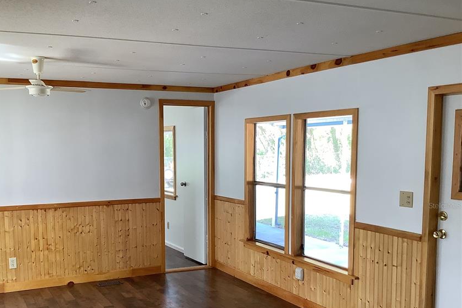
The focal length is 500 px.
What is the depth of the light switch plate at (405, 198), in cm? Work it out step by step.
Edge pixels: (406, 191), (406, 207)
Actual size ≈ 12.0 cm
Size in pixels = 207 - 191 = 16 px
Distance from the camera = focal length · actual size / size in pixels = 500 · 12.0 / 16 = 375.0 cm
